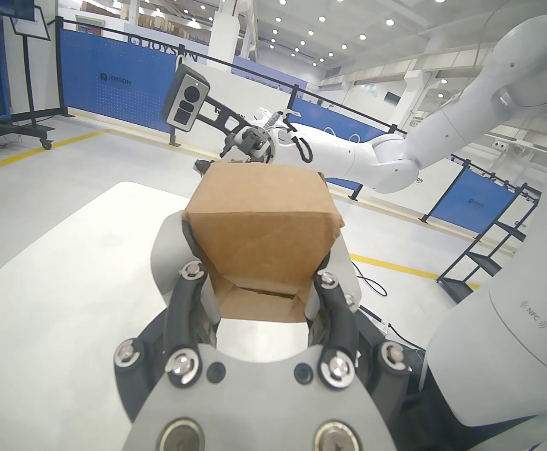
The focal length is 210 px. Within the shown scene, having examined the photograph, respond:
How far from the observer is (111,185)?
1.608m

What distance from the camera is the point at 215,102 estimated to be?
0.276 m

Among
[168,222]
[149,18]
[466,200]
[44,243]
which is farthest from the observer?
[149,18]

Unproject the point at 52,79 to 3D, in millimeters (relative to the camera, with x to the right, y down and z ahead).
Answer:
(-2589, -1853, 2243)

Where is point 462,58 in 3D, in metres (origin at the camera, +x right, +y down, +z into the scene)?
(3.945, -3.350, 3.527)

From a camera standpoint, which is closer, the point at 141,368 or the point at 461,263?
the point at 141,368

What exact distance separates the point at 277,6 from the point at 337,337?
659.4 centimetres

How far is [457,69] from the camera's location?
12.723 ft

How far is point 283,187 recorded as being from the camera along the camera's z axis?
10.6 cm

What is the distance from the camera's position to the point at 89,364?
23.5 centimetres

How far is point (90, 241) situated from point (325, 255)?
1.507 ft

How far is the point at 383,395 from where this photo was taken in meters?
0.060

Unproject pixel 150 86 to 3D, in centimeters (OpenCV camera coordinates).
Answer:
(-137.8, -176.5, 243.6)

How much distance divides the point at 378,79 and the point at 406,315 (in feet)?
18.665

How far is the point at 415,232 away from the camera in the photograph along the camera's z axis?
278.6 centimetres

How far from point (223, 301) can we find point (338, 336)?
2.69 inches

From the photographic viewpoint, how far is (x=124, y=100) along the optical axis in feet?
8.260

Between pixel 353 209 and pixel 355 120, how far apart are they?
3.810 feet

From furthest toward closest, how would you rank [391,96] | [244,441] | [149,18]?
[391,96] > [149,18] > [244,441]

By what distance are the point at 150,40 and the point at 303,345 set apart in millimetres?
3339

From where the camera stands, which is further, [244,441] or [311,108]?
[311,108]

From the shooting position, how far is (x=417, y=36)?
4010 mm
